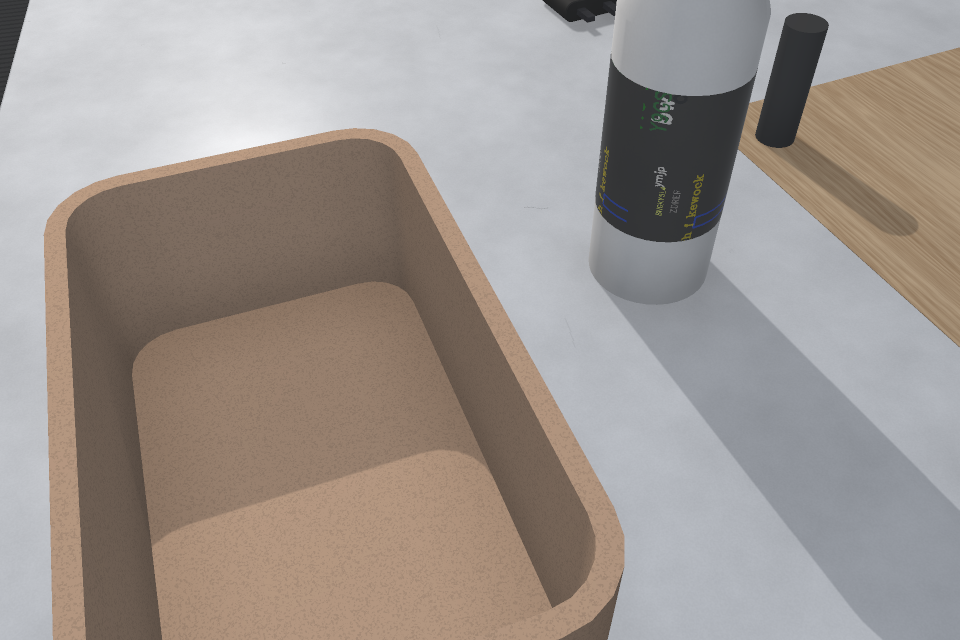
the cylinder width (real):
2.3 cm
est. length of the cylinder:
7.6 cm
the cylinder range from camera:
47.5 cm
